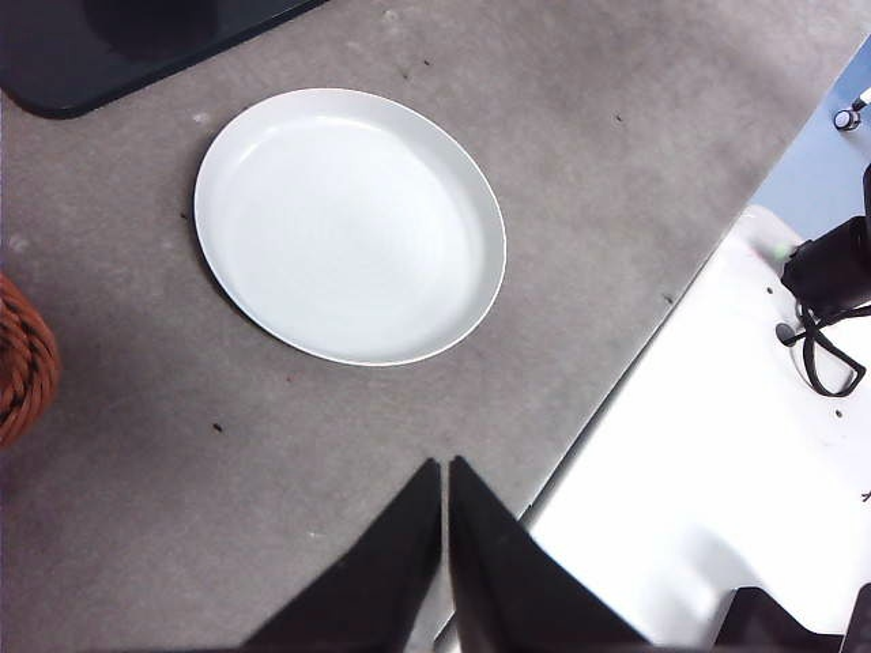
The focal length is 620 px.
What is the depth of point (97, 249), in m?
0.326
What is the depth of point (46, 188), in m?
0.328
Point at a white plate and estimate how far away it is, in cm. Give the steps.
Pixel: (351, 231)
Edges: (207, 155), (495, 299)
Span in the image = sqrt((495 - 207)**2 + (299 - 155)**2) = 322 px
Real span ~ 18.8 cm
Distance = focal length * real span / span in the image = 620 * 18.8 / 322 = 36.2 cm
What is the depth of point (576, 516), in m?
0.368
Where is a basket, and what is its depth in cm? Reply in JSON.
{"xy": [29, 347], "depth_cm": 24.0}
